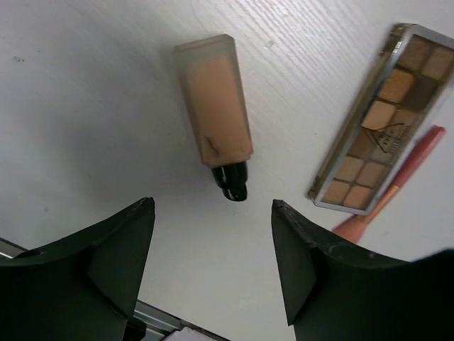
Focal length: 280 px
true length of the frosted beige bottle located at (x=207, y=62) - 10 cm
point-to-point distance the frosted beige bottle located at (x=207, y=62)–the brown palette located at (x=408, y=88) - 13 cm
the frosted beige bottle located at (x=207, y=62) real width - 3 cm
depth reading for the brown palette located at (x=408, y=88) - 18 cm
